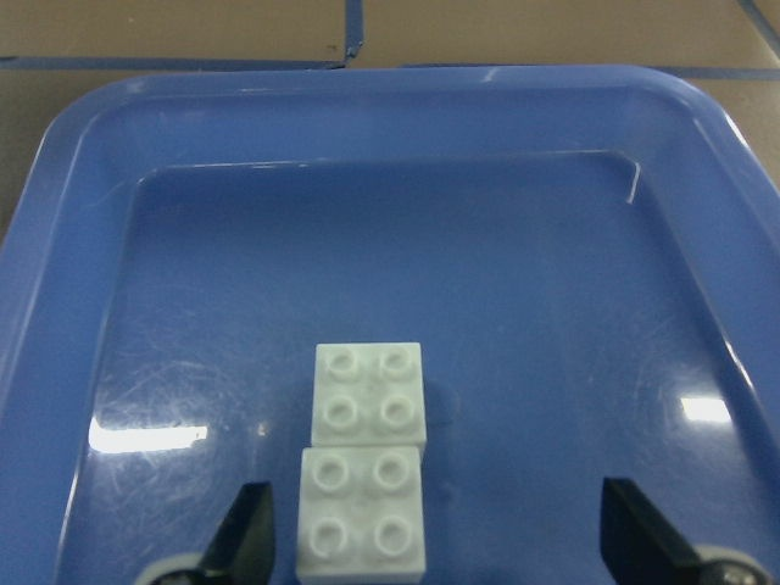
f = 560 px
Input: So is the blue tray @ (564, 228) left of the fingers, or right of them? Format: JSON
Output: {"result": "right"}
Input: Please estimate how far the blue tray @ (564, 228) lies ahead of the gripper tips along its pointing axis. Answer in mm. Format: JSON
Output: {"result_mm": 79}
